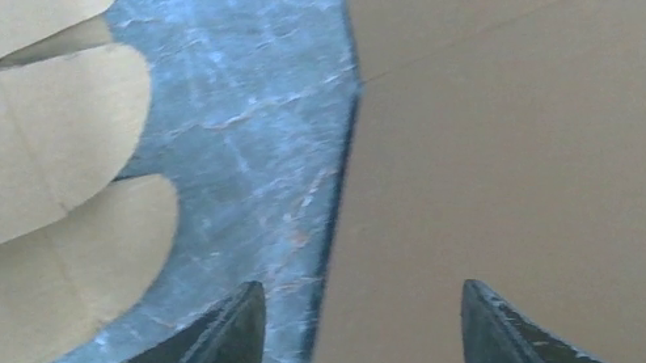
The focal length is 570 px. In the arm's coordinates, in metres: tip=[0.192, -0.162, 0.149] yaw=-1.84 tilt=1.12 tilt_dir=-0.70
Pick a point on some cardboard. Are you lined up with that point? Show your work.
Cardboard: at (634, 139)
Going straight down, the gripper lands at: (156, 279)
Gap right in the picture ≈ 0.093 m
Gap up in the picture ≈ 0.047 m
Picture right, in the arm's axes = (cos(yaw), sin(yaw)) = (cos(-1.84), sin(-1.84)) = (-0.266, -0.964)
Picture up, in the arm's axes = (-sin(yaw), cos(yaw)) = (0.964, -0.266)
Move = gap right × picture right + gap up × picture up = 0.093 × (-0.266, -0.964) + 0.047 × (0.964, -0.266) = (0.021, -0.102) m
New position = tip + move = (0.192, -0.162) + (0.021, -0.102) = (0.213, -0.264) m
Distance to move = √(0.021² + (-0.102)²) = 0.104 m
Lined up (within 0.02 m)? 0.104 ≥ 0.02, so no
